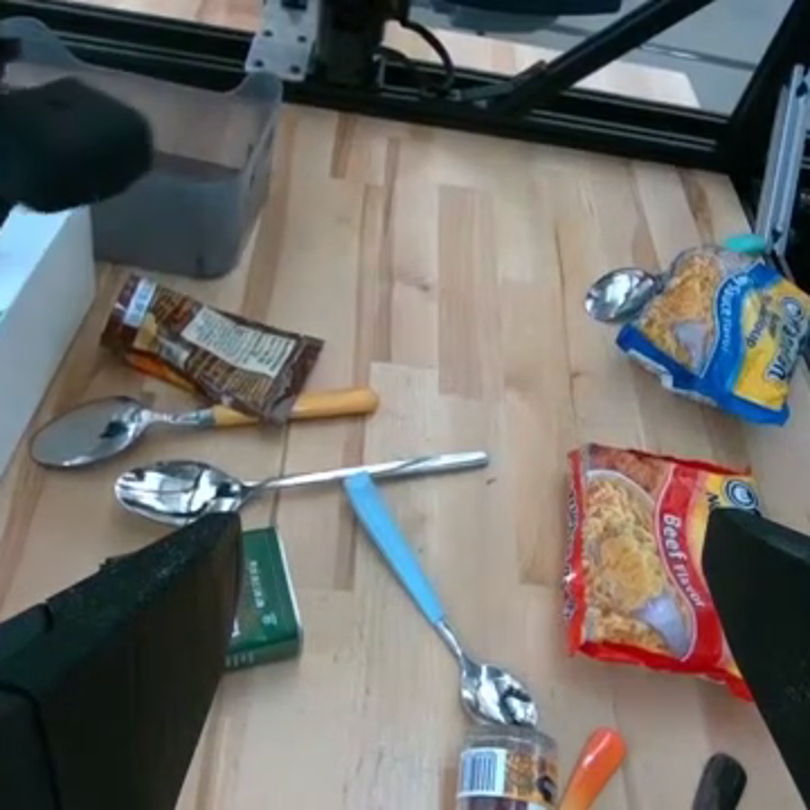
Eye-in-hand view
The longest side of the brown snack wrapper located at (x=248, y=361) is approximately 11cm.
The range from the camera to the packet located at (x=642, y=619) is 35cm.
